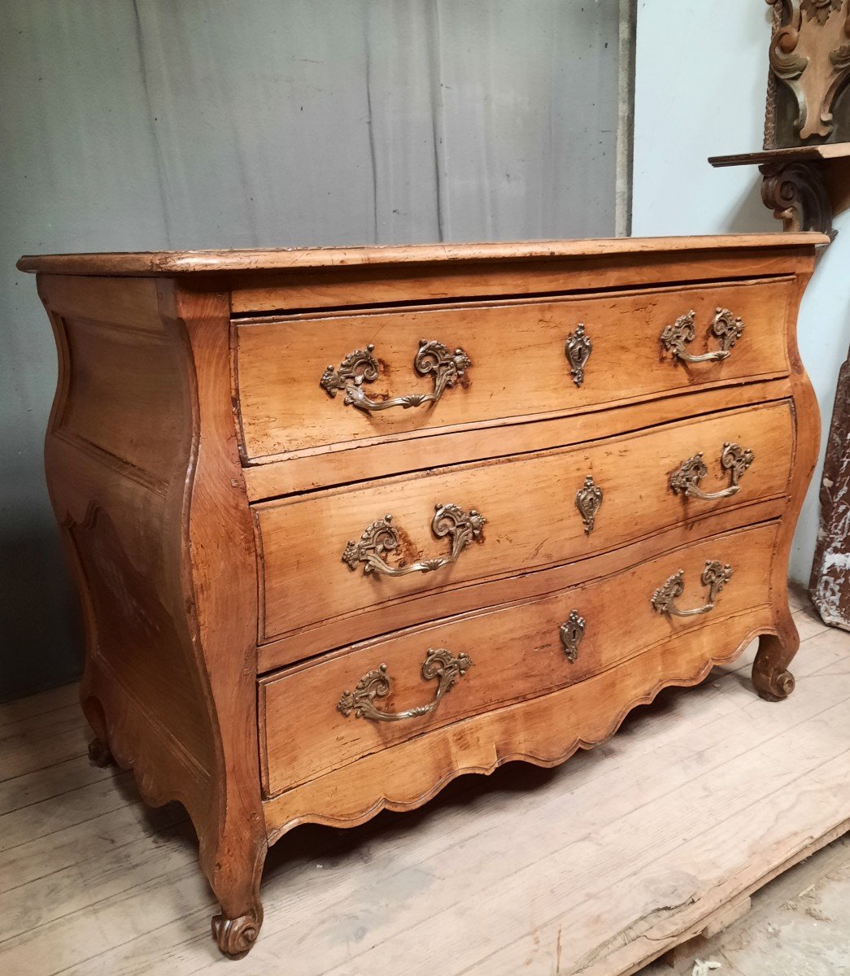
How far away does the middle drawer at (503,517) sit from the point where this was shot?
Its depth is about 1.87 metres.

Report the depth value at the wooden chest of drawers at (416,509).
Looks like 1.79 metres.

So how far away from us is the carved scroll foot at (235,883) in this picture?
Roughly 1.77 metres from the viewpoint.

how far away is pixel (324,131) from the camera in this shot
About 2.49 metres.

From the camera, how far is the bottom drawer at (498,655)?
I'd estimate 1.95 metres.

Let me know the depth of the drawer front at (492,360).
1.83 metres.

